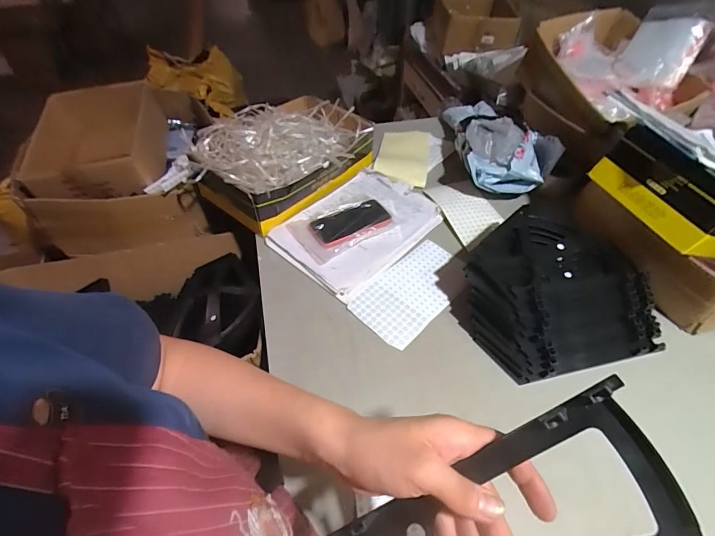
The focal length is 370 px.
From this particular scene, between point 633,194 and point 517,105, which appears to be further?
point 517,105

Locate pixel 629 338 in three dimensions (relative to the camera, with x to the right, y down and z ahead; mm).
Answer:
(426, 109, 585)

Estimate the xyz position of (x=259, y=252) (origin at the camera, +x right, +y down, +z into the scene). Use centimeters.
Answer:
(-19.2, -3.1, 72.7)

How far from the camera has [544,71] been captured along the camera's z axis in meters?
0.865

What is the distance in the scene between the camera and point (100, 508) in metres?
0.171

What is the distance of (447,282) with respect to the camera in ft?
2.218

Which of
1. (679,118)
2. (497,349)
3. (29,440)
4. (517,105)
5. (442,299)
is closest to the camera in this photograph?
(29,440)

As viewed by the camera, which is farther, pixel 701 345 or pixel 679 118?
pixel 679 118

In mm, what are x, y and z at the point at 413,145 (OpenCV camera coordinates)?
(144, -315, 956)

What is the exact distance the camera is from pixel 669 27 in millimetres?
815

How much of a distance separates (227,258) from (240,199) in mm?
184

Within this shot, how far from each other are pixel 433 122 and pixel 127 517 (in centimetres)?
106.4

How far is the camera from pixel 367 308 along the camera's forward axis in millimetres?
643

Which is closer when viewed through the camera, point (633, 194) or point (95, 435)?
point (95, 435)

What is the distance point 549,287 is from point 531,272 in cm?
3.6

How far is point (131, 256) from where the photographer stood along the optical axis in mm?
799

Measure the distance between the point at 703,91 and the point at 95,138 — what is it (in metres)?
1.460

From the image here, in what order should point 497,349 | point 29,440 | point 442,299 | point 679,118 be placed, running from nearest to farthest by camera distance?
point 29,440, point 497,349, point 442,299, point 679,118

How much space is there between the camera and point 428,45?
140.8 cm

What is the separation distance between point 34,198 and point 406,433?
0.931m

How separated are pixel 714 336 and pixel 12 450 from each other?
2.839ft

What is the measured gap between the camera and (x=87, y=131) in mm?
1015

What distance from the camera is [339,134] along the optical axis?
0.855 m
